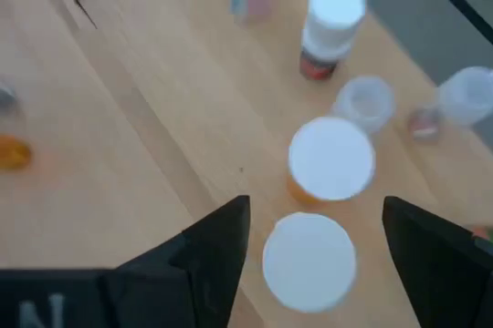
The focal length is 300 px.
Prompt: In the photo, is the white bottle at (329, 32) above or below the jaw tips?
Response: Above

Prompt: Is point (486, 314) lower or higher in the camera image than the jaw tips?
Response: Lower

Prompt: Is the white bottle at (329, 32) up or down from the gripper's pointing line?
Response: Up

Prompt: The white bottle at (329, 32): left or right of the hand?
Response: Right

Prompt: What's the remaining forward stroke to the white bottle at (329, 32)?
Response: 8.6 centimetres

